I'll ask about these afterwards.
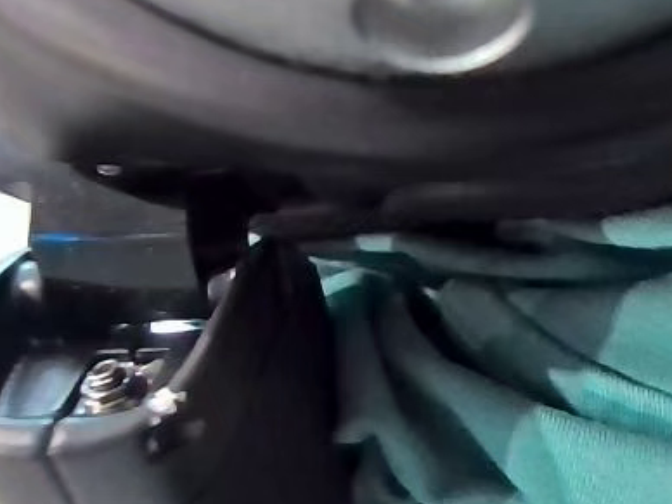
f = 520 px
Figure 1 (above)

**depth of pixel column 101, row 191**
6.5 cm

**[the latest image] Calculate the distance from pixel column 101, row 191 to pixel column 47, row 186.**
0.8 cm

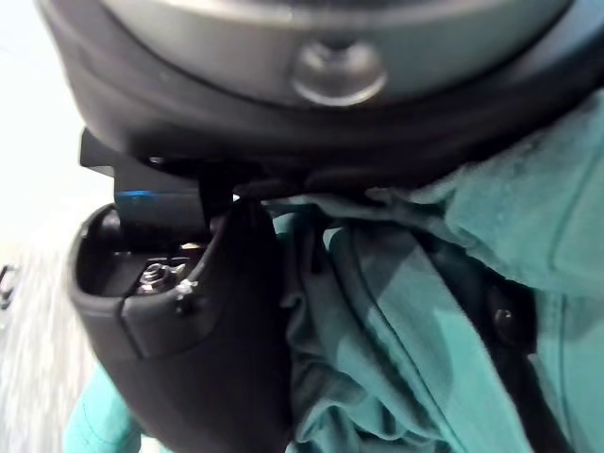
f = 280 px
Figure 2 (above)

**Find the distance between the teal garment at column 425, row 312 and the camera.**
6.9 cm

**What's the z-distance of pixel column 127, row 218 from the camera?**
6.3 cm

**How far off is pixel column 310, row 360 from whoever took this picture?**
8.2 cm

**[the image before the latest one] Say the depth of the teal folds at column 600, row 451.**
6.3 cm

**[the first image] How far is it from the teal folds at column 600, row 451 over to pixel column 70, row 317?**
6.9 cm

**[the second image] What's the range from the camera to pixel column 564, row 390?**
6.1 cm

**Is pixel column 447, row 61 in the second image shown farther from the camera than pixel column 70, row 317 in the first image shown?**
no

